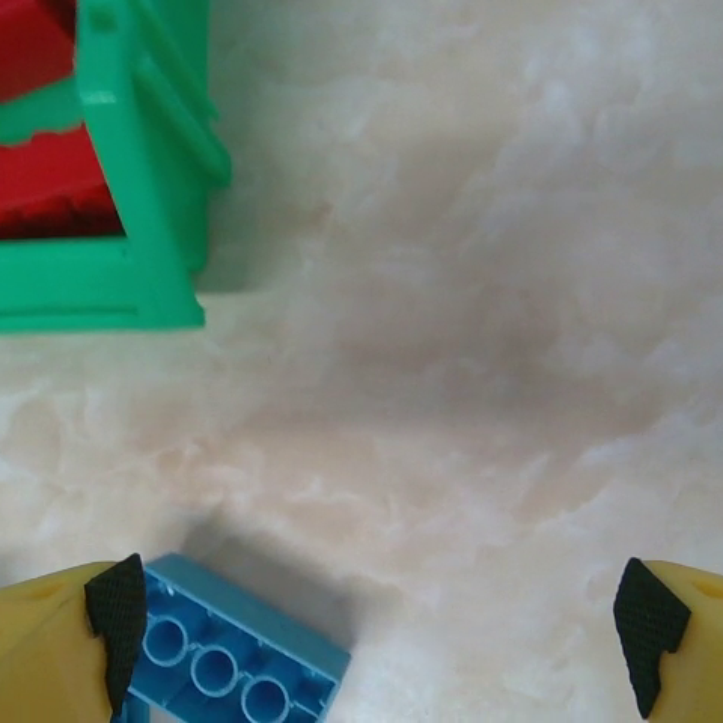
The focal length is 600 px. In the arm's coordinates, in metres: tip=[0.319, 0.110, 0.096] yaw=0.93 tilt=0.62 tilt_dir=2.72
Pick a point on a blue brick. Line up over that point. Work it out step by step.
Blue brick: pixel (232, 655)
Going straight down, the gripper lands at: (419, 527)
Offset right in the image ≈ -0.048 m
Offset up in the image ≈ -0.031 m
Image right, in the arm's axes = (cos(yaw), sin(yaw)) = (cos(0.93), sin(0.93)) = (0.598, 0.802)
Image up, in the arm's axes = (-sin(yaw), cos(yaw)) = (-0.802, 0.598)
Move = offset right * image right + offset up * image up = -0.048 * (0.598, 0.802) + (-0.031) * (-0.802, 0.598) = (-0.004, -0.057) m
Goal = tip + move = (0.319, 0.110) + (-0.004, -0.057) = (0.315, 0.053) m
Length of the move = sqrt((-0.004)^2 + (-0.057)^2) = 0.057 m
Already lined up (within 0.02 m)? 0.057 >= 0.02, so no
